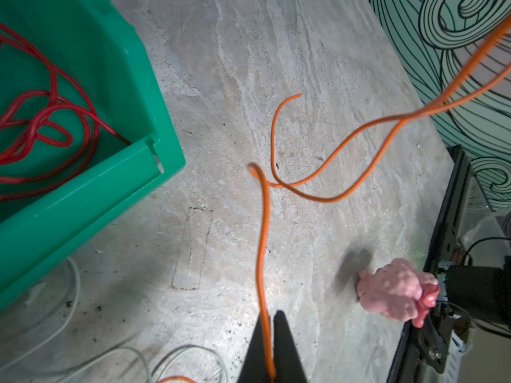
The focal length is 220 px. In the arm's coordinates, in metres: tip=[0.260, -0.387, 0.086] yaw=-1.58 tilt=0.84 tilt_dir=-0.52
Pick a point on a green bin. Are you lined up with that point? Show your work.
Green bin: pixel (25, 234)
Where the gripper would land, going straight down: (216, 293)
Gap right in the image ≈ -0.092 m
Gap up in the image ≈ 0.035 m
Image right, in the arm's axes = (cos(yaw), sin(yaw)) = (cos(-1.58), sin(-1.58)) = (-0.009, -1.000)
Image up, in the arm's axes = (-sin(yaw), cos(yaw)) = (1.000, -0.009)
Move = gap right × image right + gap up × image up = -0.092 × (-0.009, -1.000) + 0.035 × (1.000, -0.009) = (0.036, 0.092) m
Goal = tip + move = (0.260, -0.387) + (0.036, 0.092) = (0.296, -0.295) m
Distance to move = √(0.036² + 0.092²) = 0.099 m
Lined up (within 0.02 m)? 0.099 ≥ 0.02, so no
